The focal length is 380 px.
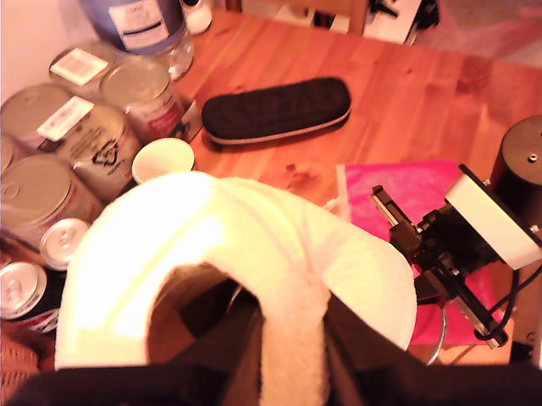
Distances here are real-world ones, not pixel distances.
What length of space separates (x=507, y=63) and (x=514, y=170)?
49.3cm

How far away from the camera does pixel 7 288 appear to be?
39.9 centimetres

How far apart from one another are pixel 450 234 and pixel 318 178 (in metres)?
0.262

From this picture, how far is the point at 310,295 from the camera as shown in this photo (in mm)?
94

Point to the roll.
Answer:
(236, 254)

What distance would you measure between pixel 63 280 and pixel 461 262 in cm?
40.8

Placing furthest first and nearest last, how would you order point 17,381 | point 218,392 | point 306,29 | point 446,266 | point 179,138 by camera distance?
point 306,29
point 179,138
point 17,381
point 446,266
point 218,392

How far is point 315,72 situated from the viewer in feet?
2.276

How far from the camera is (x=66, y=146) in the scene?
48.8 centimetres

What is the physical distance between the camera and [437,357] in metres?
0.428

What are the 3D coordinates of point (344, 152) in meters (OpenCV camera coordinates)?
(0.104, -0.085, 0.591)

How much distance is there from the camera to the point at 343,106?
59.4 cm

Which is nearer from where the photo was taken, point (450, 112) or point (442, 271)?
point (442, 271)

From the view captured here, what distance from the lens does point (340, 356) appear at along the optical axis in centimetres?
8.9

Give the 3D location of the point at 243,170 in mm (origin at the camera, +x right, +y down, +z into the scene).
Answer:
(-52, -58, 593)

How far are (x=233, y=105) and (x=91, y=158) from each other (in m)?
0.228

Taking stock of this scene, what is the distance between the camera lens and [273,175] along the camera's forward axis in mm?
582

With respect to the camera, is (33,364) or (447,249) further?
(33,364)
